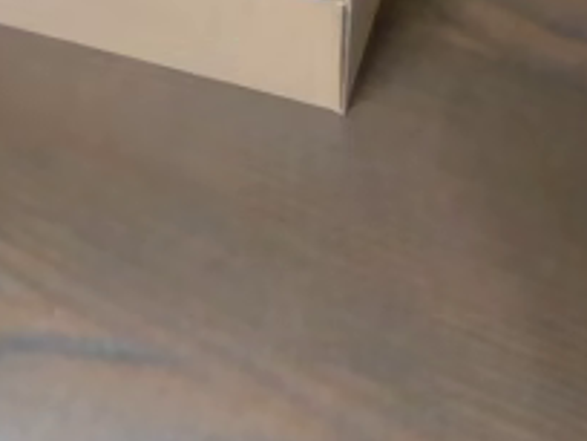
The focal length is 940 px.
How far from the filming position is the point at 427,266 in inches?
15.64

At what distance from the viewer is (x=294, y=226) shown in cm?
40.4

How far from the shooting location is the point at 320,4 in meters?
0.326

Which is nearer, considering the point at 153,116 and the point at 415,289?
the point at 415,289

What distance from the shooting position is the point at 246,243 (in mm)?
402

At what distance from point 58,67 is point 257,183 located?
0.108m

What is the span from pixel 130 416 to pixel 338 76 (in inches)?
6.43

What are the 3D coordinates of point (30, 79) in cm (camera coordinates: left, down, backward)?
(12.2, -6.5, -42.7)

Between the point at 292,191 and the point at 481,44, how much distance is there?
0.107 meters

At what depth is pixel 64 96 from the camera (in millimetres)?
424

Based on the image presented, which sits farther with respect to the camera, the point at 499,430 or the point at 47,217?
the point at 47,217

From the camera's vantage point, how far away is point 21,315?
0.396 metres

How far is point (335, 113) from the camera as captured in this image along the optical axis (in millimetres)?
418

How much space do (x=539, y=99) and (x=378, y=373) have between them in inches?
5.47

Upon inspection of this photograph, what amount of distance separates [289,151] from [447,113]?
71mm

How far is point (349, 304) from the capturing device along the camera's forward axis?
39.4 cm

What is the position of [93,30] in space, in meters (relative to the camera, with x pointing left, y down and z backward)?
(0.088, -0.082, -0.407)

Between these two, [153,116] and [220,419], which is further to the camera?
[153,116]

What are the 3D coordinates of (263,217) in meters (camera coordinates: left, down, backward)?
(0.014, -0.001, -0.405)

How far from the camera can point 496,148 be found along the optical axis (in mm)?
411

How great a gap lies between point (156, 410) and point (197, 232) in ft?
0.257
